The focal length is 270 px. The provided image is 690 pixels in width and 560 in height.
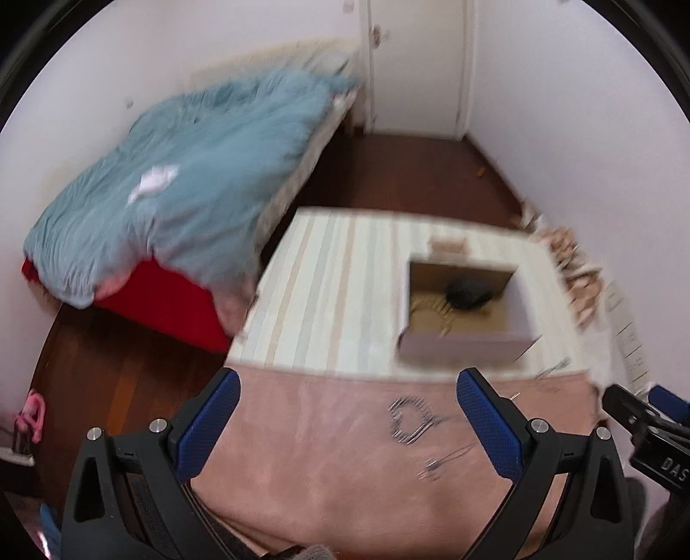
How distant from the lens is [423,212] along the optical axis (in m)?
1.281

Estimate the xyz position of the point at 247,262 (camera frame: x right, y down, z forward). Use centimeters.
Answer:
(-18.9, -5.6, 47.9)

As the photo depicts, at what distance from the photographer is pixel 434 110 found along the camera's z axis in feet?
6.131

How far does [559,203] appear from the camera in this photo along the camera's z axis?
87.5 centimetres

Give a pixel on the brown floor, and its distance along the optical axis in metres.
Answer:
[410,172], 1.561 metres

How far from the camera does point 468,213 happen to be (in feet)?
4.197

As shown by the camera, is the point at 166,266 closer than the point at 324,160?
Yes

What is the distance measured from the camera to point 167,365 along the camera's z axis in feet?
2.606

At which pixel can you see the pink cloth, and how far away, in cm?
(345,452), 26.5 cm

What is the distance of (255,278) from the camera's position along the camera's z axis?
51.2cm

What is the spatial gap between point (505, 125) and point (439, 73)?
86.2cm

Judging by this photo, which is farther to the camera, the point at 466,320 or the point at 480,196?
the point at 480,196

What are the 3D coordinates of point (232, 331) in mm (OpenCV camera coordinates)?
(-256, 88, 551)

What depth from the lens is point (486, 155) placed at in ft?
5.439

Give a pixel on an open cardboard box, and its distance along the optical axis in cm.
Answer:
[464,302], 35.9 cm

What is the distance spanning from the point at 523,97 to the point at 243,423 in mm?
1820

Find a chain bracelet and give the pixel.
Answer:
(410, 422)

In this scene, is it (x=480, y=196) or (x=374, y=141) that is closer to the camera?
(x=480, y=196)

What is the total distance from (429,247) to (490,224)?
100.5cm

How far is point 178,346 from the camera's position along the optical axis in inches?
33.18

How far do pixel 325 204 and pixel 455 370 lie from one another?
120.4 cm

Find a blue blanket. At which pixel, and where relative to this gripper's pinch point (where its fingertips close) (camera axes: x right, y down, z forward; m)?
[186,181], offset (-0.296, -0.239, 0.262)
